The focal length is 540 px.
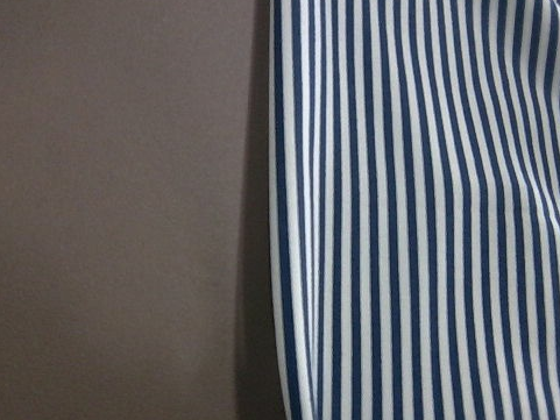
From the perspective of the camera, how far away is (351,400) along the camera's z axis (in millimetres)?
168

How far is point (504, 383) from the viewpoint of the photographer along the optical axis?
0.613ft

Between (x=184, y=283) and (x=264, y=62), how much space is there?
7.9 cm

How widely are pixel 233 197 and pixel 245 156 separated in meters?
0.014

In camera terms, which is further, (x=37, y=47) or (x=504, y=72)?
(x=504, y=72)

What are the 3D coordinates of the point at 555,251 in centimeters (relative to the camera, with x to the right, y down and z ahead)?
(10.6, 1.6, 20.8)

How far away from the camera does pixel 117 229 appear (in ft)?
0.510

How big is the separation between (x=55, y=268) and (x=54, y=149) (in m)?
0.034

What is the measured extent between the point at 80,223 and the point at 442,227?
0.123 meters

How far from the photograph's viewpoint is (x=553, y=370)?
0.197 m

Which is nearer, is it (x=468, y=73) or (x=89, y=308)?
(x=89, y=308)

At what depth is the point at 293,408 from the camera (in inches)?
6.19

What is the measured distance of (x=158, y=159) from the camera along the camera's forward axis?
0.164m

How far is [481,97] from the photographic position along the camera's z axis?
0.220 metres

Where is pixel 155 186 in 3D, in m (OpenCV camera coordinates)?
(-0.037, -0.007, 0.162)

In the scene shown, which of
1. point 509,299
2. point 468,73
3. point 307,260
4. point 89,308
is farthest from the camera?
point 468,73

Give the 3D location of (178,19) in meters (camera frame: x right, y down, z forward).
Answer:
(-0.033, -0.061, 0.176)

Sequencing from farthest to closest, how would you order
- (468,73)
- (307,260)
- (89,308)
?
(468,73)
(307,260)
(89,308)

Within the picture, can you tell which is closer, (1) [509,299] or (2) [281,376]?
(2) [281,376]

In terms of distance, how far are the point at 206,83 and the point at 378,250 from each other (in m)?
0.080

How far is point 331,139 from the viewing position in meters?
0.190

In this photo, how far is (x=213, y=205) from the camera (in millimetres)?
166

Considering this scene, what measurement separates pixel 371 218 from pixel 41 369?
11.3 centimetres
